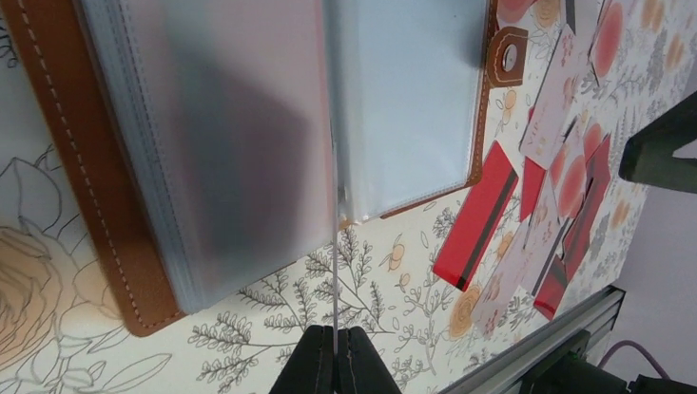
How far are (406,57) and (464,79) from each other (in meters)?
0.03

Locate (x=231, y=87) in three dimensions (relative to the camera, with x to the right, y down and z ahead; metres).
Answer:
(-0.030, -0.028, 0.105)

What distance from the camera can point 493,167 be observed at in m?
0.25

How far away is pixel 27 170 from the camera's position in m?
0.09

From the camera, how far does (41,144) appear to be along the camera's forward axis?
3.52 inches

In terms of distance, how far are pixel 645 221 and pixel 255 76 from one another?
0.77 m

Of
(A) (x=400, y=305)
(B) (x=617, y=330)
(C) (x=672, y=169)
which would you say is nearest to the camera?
(C) (x=672, y=169)

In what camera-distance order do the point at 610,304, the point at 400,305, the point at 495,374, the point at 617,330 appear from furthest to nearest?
the point at 617,330, the point at 610,304, the point at 495,374, the point at 400,305

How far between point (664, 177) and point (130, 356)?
179 millimetres

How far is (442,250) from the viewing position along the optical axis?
23.3 centimetres

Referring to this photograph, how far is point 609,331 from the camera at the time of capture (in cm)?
70.6

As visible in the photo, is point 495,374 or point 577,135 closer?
point 577,135

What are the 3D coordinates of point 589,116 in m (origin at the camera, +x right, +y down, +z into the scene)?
(0.197, -0.066, 0.345)

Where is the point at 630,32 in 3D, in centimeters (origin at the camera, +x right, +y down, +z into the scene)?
(24.1, -14.1, 36.1)

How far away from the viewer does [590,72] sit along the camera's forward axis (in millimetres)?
320

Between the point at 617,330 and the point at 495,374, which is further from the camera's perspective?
the point at 617,330

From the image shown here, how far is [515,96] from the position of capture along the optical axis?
24.6 cm

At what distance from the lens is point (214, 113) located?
104 mm

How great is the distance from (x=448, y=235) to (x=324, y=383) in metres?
0.18

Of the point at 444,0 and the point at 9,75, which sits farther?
the point at 444,0

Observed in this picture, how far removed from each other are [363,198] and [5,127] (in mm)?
108

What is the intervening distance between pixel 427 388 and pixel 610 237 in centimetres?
39.2

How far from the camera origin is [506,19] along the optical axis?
0.21 m
